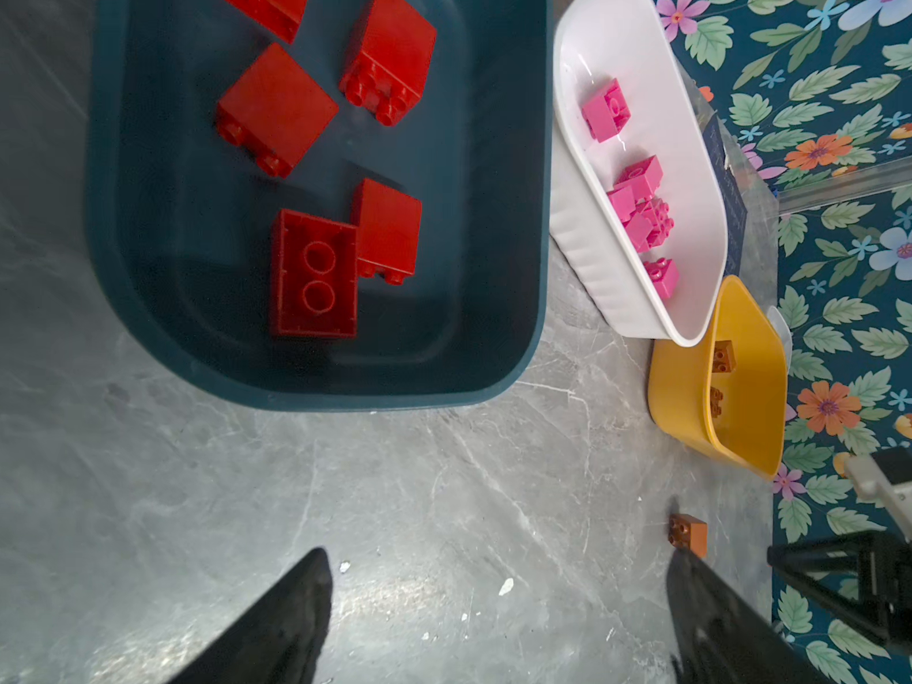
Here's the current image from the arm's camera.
(1) How big is the gap between the gripper tips and the white ribbed bin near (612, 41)? Reply in plain English.
Solution: 0.365 m.
